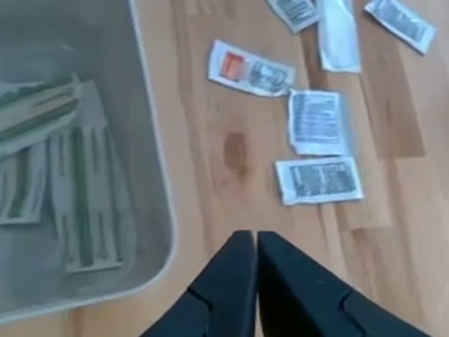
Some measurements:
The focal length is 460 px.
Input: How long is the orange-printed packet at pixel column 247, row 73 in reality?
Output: Maybe 62 millimetres.
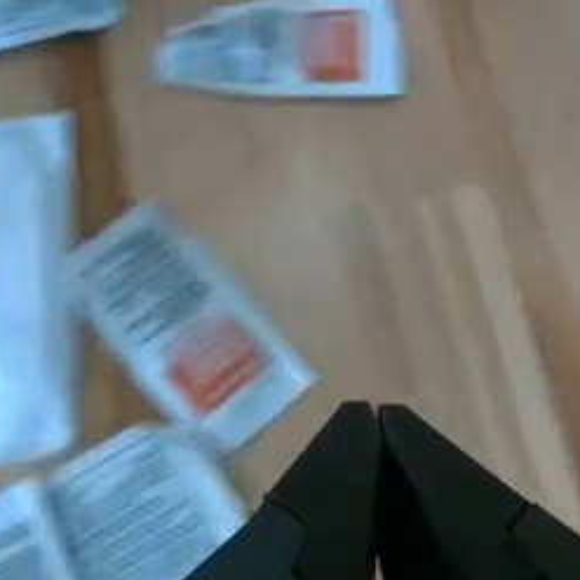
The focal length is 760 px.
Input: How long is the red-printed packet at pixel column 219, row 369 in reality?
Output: Maybe 63 millimetres.
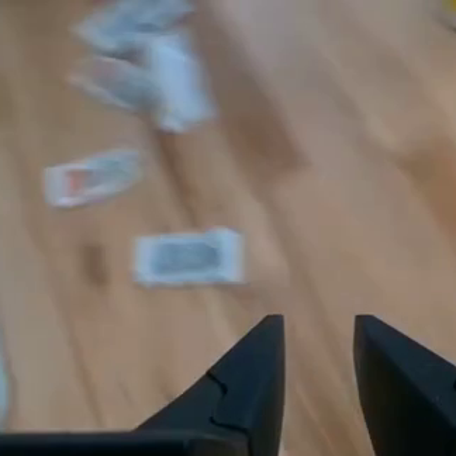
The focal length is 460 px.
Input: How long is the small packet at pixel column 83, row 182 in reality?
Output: Maybe 69 millimetres.
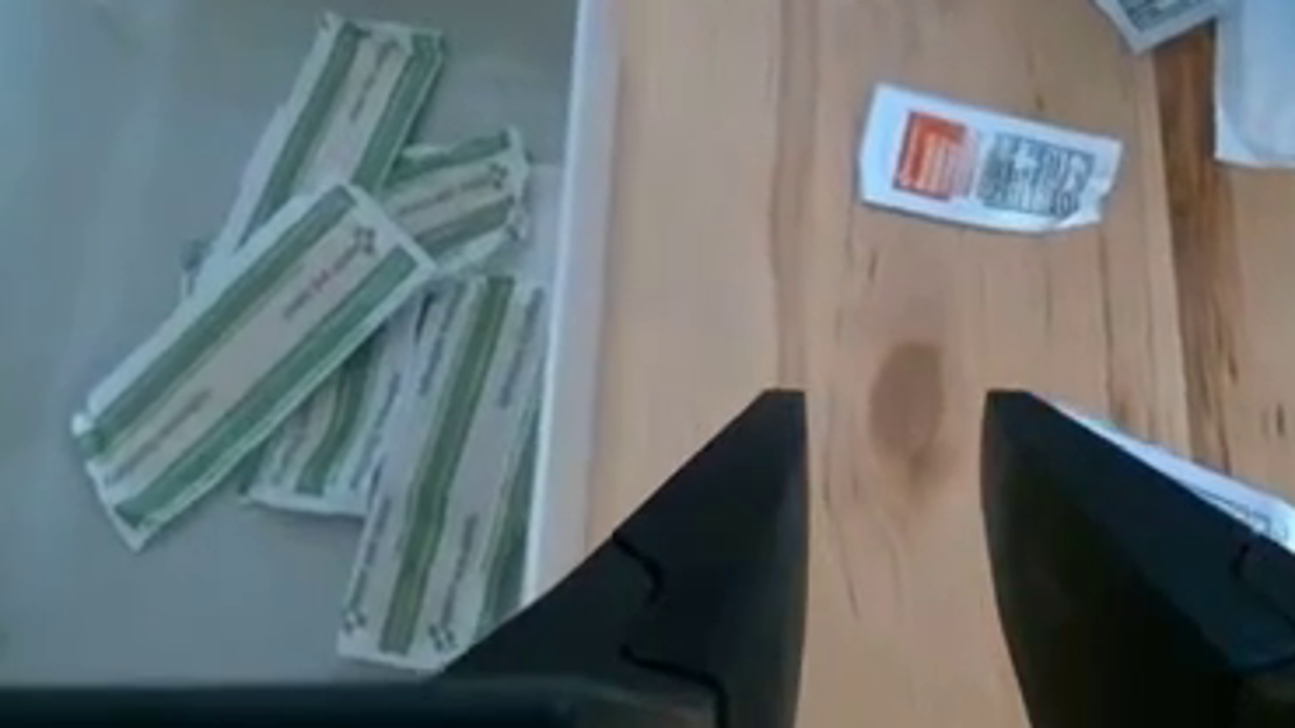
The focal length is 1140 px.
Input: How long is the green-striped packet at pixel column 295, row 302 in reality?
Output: Maybe 87 millimetres.
